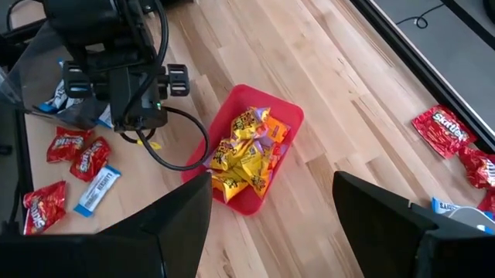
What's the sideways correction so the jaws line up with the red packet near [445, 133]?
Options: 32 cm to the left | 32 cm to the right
32 cm to the right
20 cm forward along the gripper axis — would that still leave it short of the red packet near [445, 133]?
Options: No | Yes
Yes
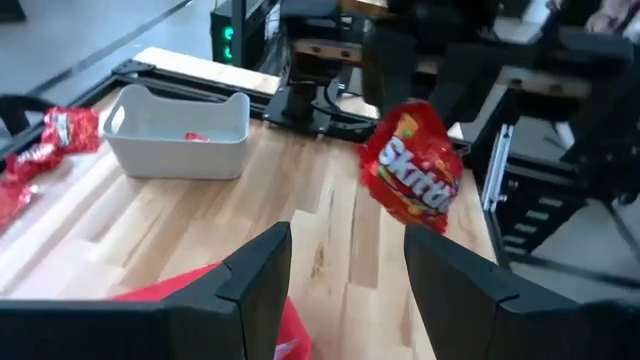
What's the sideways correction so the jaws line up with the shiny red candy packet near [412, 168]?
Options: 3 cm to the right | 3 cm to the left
3 cm to the right
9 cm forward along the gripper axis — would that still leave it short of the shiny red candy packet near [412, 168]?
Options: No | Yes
No
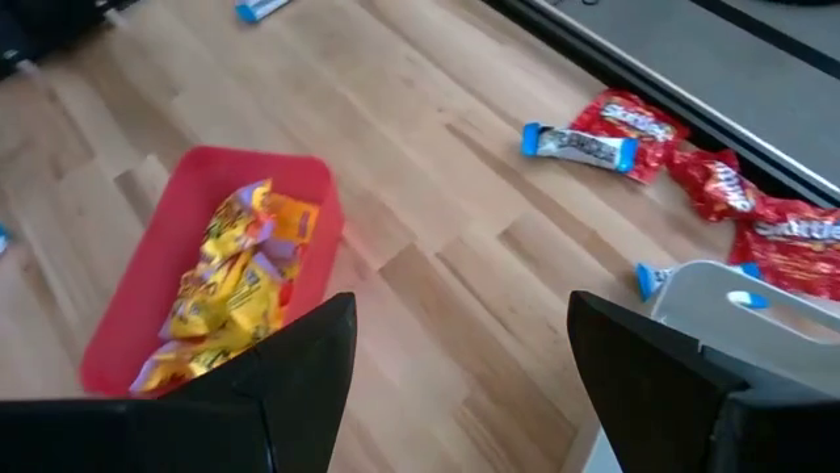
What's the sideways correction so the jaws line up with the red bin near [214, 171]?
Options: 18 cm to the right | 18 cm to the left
18 cm to the left
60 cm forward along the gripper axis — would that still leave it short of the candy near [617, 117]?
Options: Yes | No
No
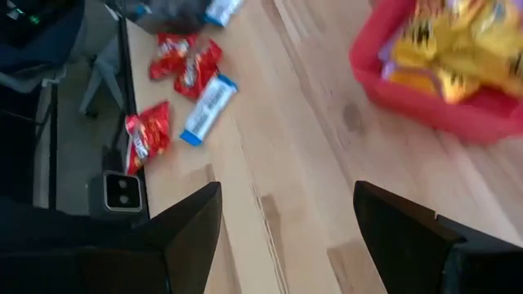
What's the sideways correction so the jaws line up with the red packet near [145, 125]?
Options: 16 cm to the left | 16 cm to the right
16 cm to the left
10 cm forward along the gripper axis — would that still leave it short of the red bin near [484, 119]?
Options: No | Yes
No
